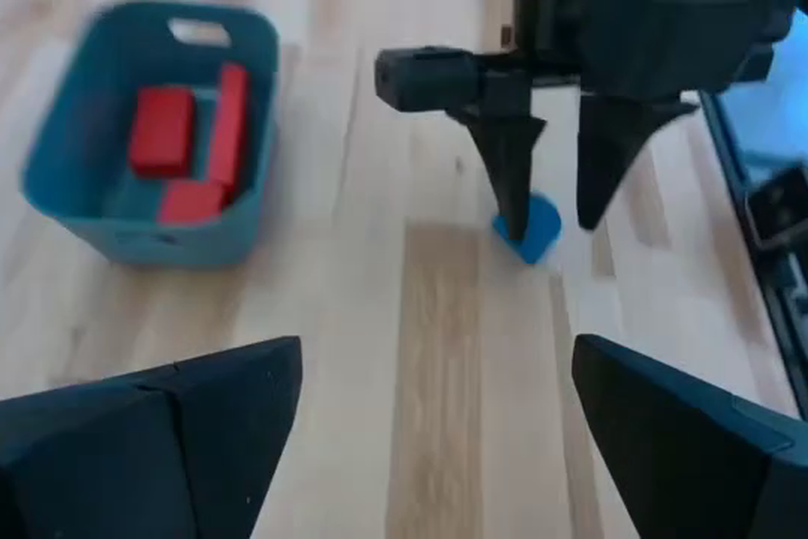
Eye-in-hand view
[request] In relation to the red bar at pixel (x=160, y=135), is the blue block at pixel (x=543, y=229) right or left in the image? Return JSON.
[reply] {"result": "right"}
[request] What horizontal direction in the frame should the small teal tray at pixel (x=84, y=189) be shifted so that it lines up with the gripper? Return JSON.
[reply] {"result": "right"}
[request] In the direction the gripper is pointing, would moving 300 mm leave the fingertips short of the blue block at pixel (x=543, y=229)? Return JSON.
[reply] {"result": false}
[request] i'm wondering: would 500 mm forward leave the fingertips short of the red bar? Return JSON.
[reply] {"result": false}
